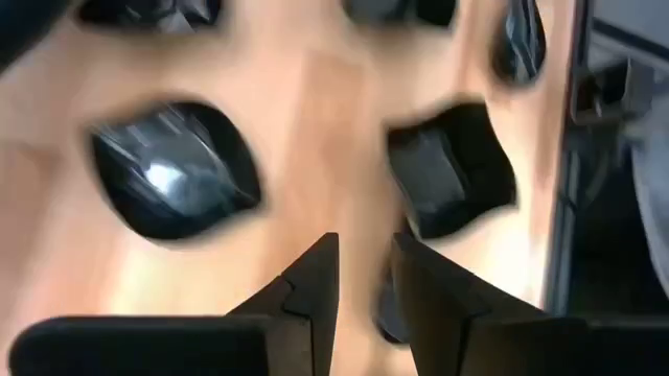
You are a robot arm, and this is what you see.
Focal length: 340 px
Moving straight along its axis, the tool tip reaches the level of the squarish plate @ (451, 166) after 134 millimetres.
Projected onto the approach axis, the distance from the fingertips to the leaf-shaped plate @ (171, 171) comes to 90 millimetres.
The sideways correction needed to align the end effector with the leaf-shaped plate @ (171, 171) is 106 millimetres to the left.
The lateral move that lines the hand up with the squarish plate @ (451, 166) is 70 millimetres to the right.
